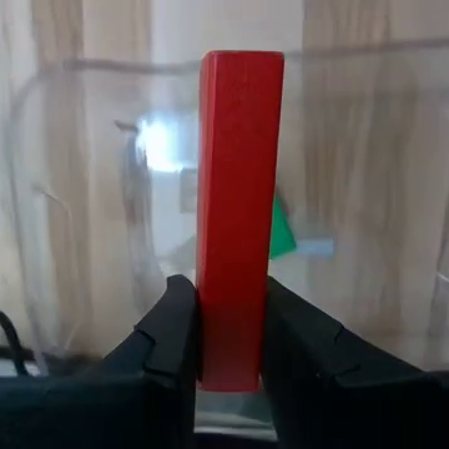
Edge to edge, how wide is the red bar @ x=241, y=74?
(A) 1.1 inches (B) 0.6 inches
B
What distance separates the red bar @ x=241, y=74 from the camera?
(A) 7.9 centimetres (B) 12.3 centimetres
A
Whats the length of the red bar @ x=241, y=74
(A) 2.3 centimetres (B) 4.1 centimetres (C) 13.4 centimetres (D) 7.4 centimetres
D
